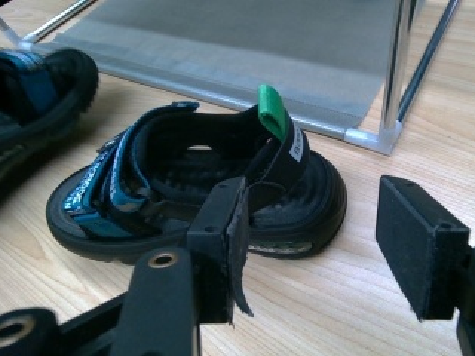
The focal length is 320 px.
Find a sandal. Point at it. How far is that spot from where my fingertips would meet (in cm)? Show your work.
Where the fingertips would meet: at (313, 196), depth ≈ 11.2 cm
Sandal: at (125, 205), depth ≈ 15.2 cm
Forward = object depth − fingertip depth = 15.2 − 11.2 = 4.0 cm
Right of the fingertips ≈ -8.5 cm
Down from the fingertips ≈ 0.7 cm
Total distance = √(forward² + right² + down²) = √(4.0² + (-8.5)² + 0.7²) = 9.4 cm
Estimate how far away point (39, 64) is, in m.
0.250
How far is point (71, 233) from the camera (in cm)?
19.8
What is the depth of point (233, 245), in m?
0.075
